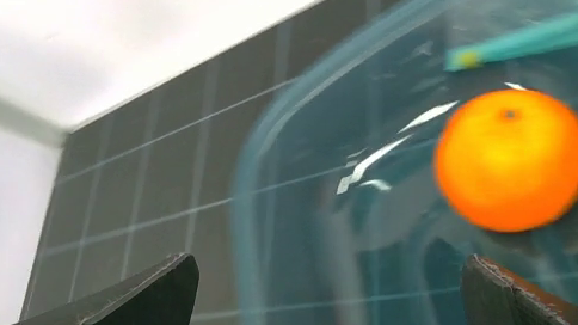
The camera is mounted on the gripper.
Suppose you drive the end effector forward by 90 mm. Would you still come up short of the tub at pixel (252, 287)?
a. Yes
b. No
b
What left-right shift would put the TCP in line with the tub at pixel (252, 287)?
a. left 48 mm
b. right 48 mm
a
